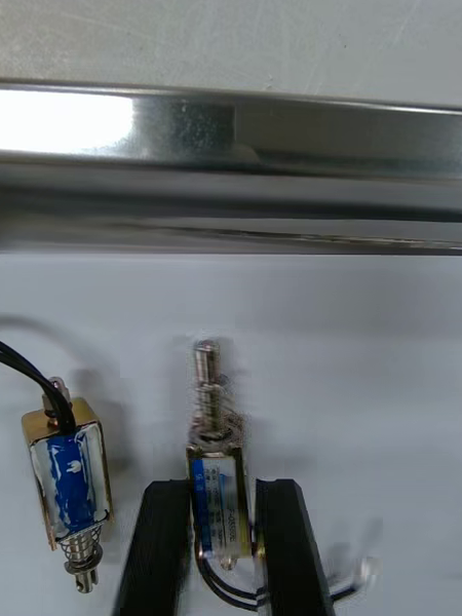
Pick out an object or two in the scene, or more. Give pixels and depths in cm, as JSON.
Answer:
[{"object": "tray wall", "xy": [236, 179], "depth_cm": 6.8}]

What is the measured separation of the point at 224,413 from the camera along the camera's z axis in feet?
0.345

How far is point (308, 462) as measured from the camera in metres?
0.114

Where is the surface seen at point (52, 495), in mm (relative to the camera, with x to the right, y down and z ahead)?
(-41, 43, 91)

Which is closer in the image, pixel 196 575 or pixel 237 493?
pixel 237 493

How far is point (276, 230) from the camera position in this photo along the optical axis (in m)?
0.096

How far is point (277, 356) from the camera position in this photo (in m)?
0.105

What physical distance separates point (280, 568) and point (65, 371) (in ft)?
0.216

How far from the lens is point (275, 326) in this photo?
0.103 m

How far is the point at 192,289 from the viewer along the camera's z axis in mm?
99

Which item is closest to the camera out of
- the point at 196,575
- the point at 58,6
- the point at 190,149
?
the point at 190,149

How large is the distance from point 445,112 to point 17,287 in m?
0.094

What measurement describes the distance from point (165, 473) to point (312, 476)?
4.1cm

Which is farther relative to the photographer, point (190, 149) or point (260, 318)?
point (260, 318)

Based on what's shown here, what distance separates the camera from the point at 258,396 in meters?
0.108

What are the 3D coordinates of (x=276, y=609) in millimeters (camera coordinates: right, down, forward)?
(8, 50, 67)

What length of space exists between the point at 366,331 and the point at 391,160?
51 mm

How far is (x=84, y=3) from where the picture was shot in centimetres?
8.4
